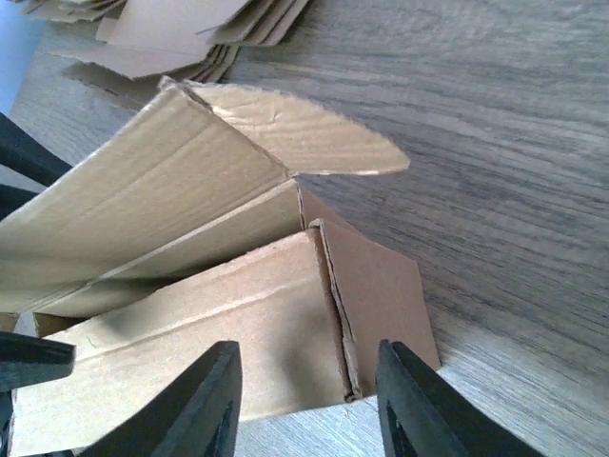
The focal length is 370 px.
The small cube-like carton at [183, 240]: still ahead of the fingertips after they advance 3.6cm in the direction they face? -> yes
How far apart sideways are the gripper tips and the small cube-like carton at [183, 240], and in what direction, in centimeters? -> left 4.6cm
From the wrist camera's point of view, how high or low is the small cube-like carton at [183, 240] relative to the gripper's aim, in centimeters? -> up 0.9cm
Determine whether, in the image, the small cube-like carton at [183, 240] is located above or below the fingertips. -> above
